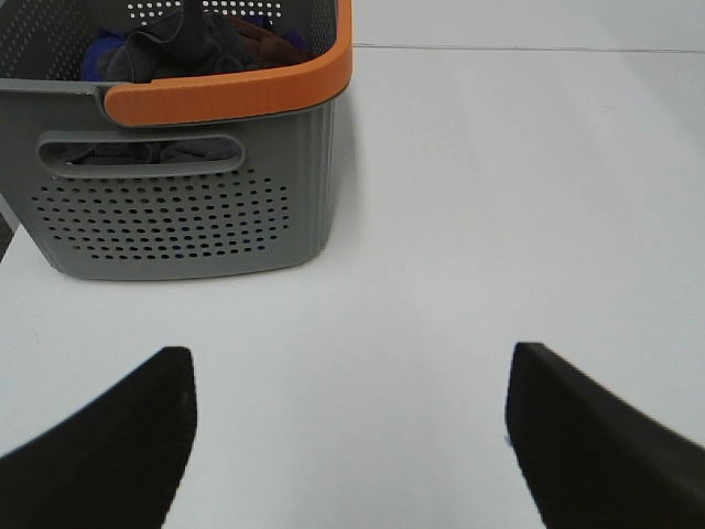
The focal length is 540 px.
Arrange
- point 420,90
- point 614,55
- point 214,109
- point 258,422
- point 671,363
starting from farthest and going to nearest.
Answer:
point 614,55
point 420,90
point 671,363
point 258,422
point 214,109

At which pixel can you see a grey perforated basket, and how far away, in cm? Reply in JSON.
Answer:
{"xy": [166, 215], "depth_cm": 38.0}

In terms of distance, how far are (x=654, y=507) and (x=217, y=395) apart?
1.147 ft

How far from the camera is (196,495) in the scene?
340mm

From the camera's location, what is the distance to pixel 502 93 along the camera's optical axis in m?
0.651

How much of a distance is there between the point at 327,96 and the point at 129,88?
11.0cm

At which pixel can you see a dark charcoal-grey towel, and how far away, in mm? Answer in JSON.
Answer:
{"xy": [193, 38], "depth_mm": 463}

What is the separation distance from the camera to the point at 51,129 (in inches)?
12.42

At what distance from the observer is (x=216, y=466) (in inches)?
13.86

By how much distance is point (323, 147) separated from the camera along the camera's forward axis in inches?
14.54

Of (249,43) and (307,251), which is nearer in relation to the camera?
(307,251)

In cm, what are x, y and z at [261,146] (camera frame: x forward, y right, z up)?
(34.3, -5.6, 6.0)

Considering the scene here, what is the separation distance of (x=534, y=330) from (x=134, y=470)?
15.20 inches

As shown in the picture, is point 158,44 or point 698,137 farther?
point 698,137

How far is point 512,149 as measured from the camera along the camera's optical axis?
22.82 inches

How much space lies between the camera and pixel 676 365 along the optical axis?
413mm

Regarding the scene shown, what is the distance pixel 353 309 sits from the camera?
437 millimetres

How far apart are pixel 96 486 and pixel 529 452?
0.079 metres

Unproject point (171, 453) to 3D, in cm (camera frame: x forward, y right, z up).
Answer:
(10.5, -3.4, -4.1)
